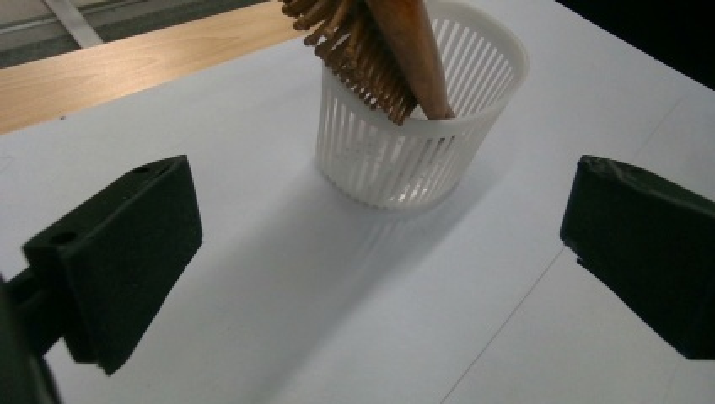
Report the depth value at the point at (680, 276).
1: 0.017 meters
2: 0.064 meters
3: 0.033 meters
2
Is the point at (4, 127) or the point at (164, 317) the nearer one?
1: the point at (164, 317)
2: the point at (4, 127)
1
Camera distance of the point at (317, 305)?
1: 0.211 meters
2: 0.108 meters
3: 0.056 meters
1
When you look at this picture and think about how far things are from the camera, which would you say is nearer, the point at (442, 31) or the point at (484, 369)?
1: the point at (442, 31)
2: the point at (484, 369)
2
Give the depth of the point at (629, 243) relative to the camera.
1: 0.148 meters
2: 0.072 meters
2
